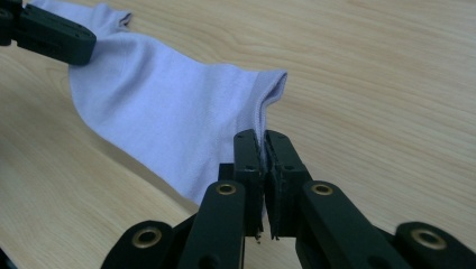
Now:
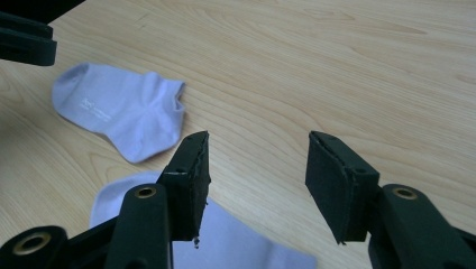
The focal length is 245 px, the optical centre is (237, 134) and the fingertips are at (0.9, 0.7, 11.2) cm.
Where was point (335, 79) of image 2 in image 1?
[254, 6]
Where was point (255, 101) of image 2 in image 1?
[187, 25]
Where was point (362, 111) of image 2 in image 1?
[270, 28]
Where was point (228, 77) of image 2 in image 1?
[169, 9]
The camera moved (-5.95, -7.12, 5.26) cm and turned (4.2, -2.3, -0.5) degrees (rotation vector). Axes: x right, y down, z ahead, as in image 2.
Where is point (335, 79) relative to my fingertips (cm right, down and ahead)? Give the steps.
Match in image 1: (254, 6)
Lens distortion: small
Corrected for the turn = (254, 6) rotated by (-4.2, 2.3, 0.5) degrees = (264, 28)
Shift in x = 264 - 335 = -71 px
Pixels from centre = 264 - 237 = 27 px
Depth = (focal length * move right - pixels from centre * move ahead) / shift = (245 * (-5.95) - 27 * 5.26) / (-71) = (-1457.75 - 142.02) / (-71) = -1599.77 / (-71) = 22.5 cm
Right of the camera = (x - centre x) * depth / focal length = (335 - 237) * 22.5 / 245 = 9.0 cm
Down from the camera = (y - centre y) * depth / focal length = (79 - 134) * 22.5 / 245 = -5.1 cm
Offset = (right, down, depth) - fingertips = (9.0, -5.1, 22.5) - (0.9, 0.7, 11.2) = (8.1, -5.8, 11.3) cm
Would the fingertips close on that exact spot? no
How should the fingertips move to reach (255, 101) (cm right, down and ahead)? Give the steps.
Match in image 1: (187, 25)
Lens distortion: small
Corrected for the turn = (187, 25) rotated by (-4.2, 2.3, 0.5) degrees = (199, 46)
Shift in x = 199 - 255 = -56 px
Pixels from centre = 199 - 237 = -38 px
Depth = (focal length * move right - pixels from centre * move ahead) / shift = (245 * (-5.95) - (-38) * 5.26) / (-56) = (-1457.75 - (-199.88)) / (-56) = -1257.87 / (-56) = 22.5 cm
Right of the camera = (x - centre x) * depth / focal length = (255 - 237) * 22.5 / 245 = 1.7 cm
Down from the camera = (y - centre y) * depth / focal length = (101 - 134) * 22.5 / 245 = -3.0 cm
Offset = (right, down, depth) - fingertips = (1.7, -3.0, 22.5) - (0.9, 0.7, 11.2) = (0.8, -3.7, 11.3) cm
Would the fingertips close on that exact spot? no
